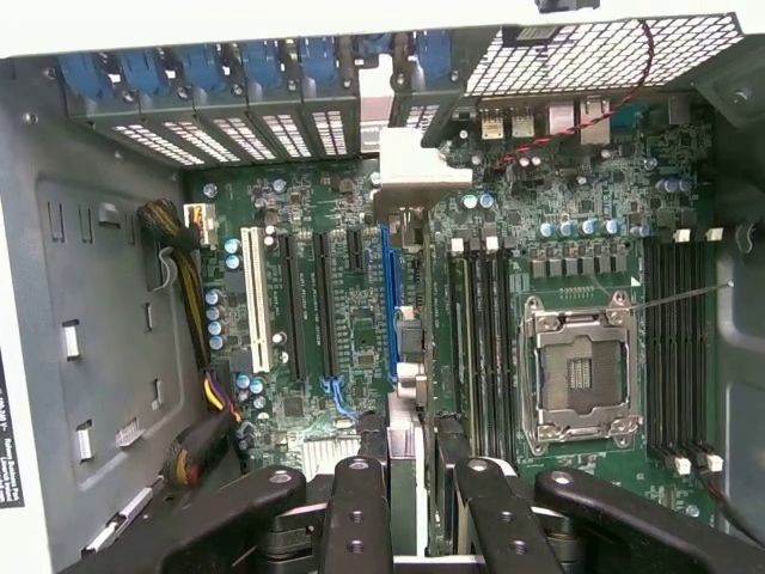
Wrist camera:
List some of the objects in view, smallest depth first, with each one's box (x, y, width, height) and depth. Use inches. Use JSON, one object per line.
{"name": "gray metal computer case", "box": [0, 1, 765, 572], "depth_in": 7.3}
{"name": "black cable bundle", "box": [137, 200, 72, 168], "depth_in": 8.5}
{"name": "black cable bundle", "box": [161, 410, 74, 79], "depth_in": 8.9}
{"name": "blue cable", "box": [322, 377, 33, 44], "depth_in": 11.2}
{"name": "black cable bundle", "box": [697, 469, 68, 79], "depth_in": 11.4}
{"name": "green motherboard", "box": [188, 105, 527, 419], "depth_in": 11.5}
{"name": "silver CPU socket", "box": [519, 291, 123, 163], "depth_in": 11.6}

